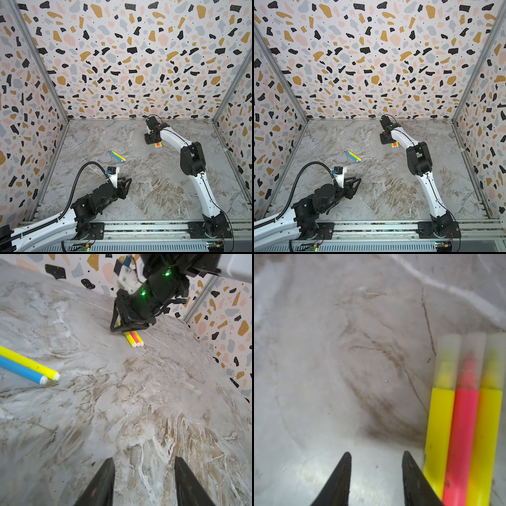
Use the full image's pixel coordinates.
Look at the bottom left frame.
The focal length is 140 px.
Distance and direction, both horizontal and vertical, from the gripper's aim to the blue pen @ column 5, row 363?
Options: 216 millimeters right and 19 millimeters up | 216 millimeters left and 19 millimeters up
216 millimeters left and 19 millimeters up
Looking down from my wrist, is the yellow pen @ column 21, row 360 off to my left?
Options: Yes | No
Yes
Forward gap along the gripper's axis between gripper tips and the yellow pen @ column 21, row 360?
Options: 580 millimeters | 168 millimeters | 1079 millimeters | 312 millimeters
168 millimeters
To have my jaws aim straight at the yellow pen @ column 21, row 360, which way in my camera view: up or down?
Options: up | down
up
